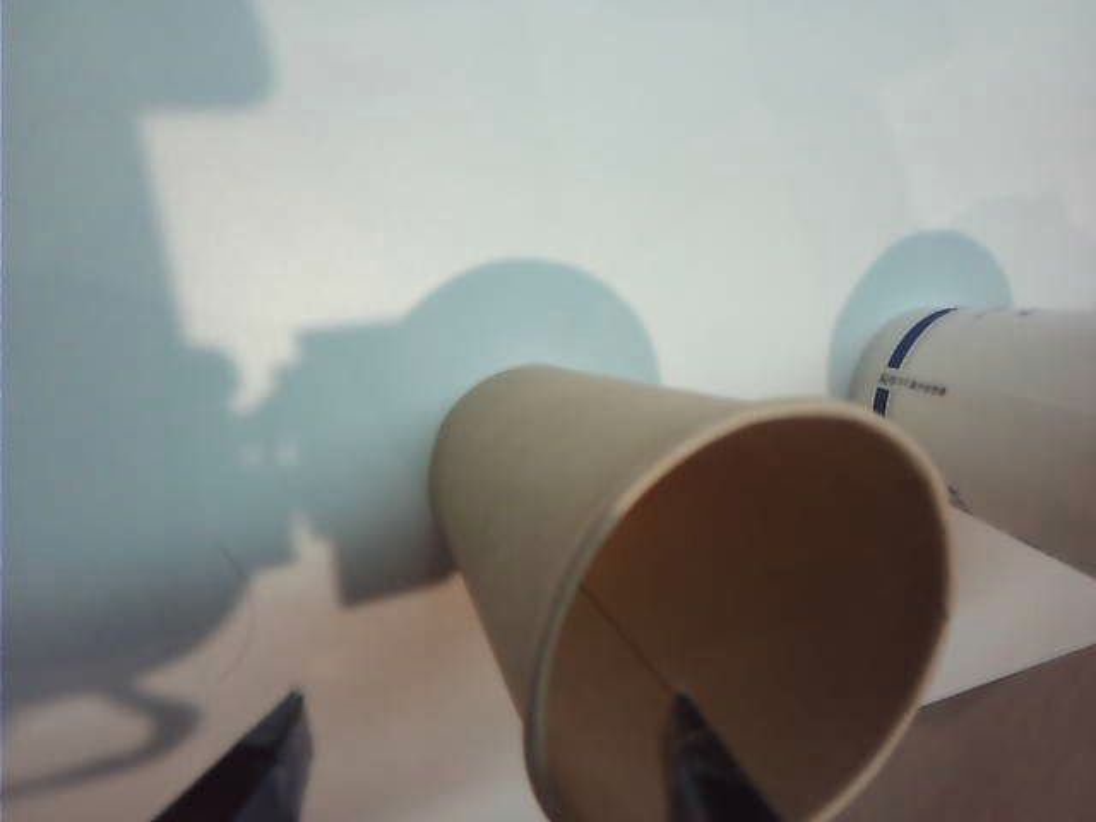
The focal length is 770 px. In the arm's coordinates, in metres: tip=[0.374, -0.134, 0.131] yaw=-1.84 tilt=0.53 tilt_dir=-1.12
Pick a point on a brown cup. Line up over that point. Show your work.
Brown cup: pixel (685, 601)
Going straight down, the gripper lands at: (357, 510)
Offset right in the image ≈ 0.064 m
Offset up in the image ≈ -0.015 m
Image right, in the arm's axes = (cos(yaw), sin(yaw)) = (cos(-1.84), sin(-1.84)) = (-0.266, -0.964)
Image up, in the arm's axes = (-sin(yaw), cos(yaw)) = (0.964, -0.266)
Move = offset right · image right + offset up · image up = 0.064 · (-0.266, -0.964) + (-0.015) · (0.964, -0.266) = (-0.031, -0.058) m
New position = tip + move = (0.374, -0.134) + (-0.031, -0.058) = (0.343, -0.192) m
Distance to move = √((-0.031)² + (-0.058)²) = 0.066 m
Lined up before the move (within 0.02 m)? 0.066 ≥ 0.02, so no
